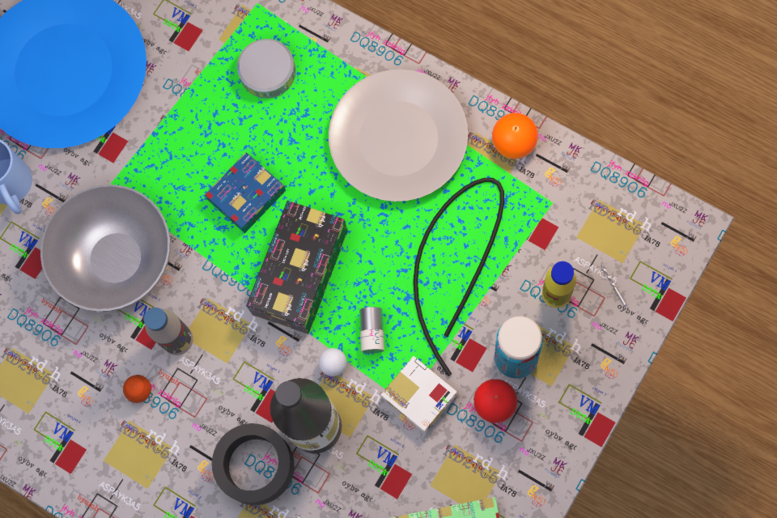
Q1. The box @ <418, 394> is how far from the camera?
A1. 190 cm

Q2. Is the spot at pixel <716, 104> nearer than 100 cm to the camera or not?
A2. Nope

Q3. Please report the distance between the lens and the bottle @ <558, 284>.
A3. 184 cm

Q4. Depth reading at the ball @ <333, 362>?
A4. 190 cm

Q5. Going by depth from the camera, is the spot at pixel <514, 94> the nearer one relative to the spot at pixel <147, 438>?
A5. Nope

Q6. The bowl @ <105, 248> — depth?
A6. 200 cm

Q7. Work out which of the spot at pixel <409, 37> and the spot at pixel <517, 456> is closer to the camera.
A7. The spot at pixel <517, 456>

